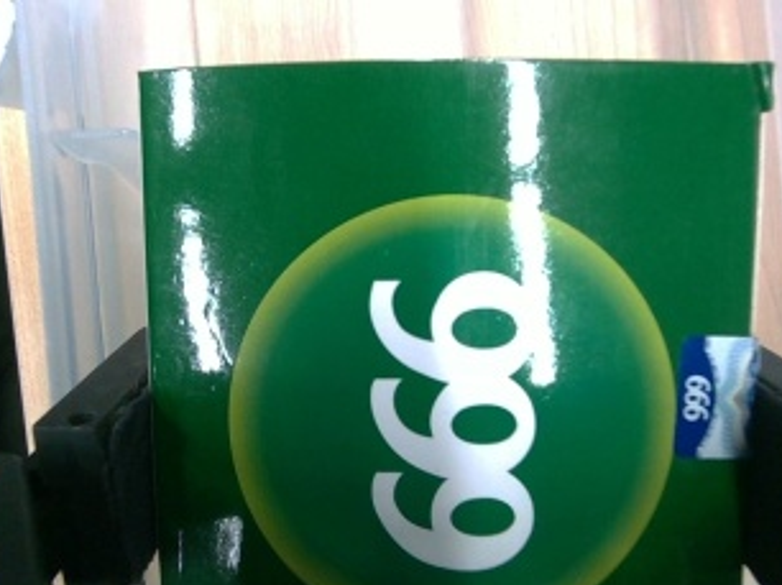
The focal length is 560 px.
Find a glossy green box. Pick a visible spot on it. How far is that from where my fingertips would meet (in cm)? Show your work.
Where the fingertips would meet: pixel (423, 338), depth ≈ 11.2 cm
Glossy green box: pixel (451, 233), depth ≈ 6.7 cm
Ahead = object depth - fingertip depth = 6.7 - 11.2 = -4.5 cm
Right of the fingertips ≈ 0.0 cm
Down from the fingertips ≈ -1.5 cm
Total distance = sqrt(ahead^2 + right^2 + down^2) = sqrt((-4.5)^2 + 0.0^2 + (-1.5)^2) = 4.7 cm
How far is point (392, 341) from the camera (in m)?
0.068
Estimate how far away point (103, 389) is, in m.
0.072
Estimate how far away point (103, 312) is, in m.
0.179
